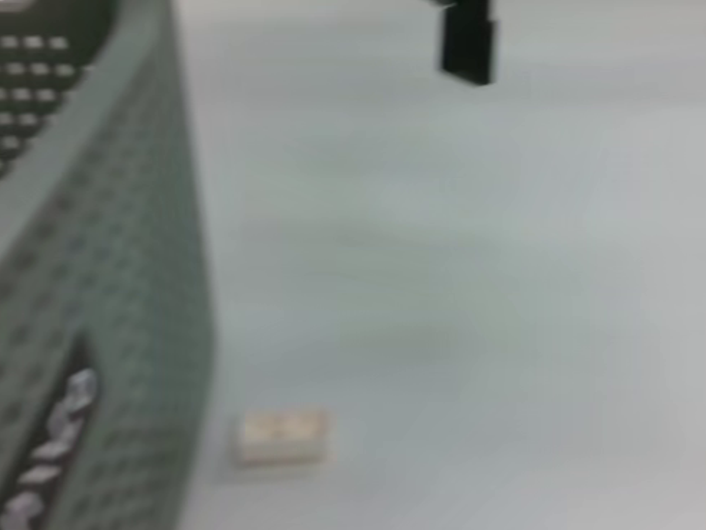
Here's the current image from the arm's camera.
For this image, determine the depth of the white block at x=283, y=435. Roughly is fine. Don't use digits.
thirty centimetres
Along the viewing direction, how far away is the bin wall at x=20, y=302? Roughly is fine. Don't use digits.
seventeen centimetres
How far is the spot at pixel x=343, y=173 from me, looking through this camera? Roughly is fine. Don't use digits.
forty-six centimetres
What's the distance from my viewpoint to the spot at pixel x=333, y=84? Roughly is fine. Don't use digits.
fifty-five centimetres
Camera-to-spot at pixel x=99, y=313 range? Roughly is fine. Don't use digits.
twenty centimetres
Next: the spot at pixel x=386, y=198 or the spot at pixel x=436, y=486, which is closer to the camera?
the spot at pixel x=436, y=486
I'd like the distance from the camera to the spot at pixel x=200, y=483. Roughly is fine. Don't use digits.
thirty centimetres
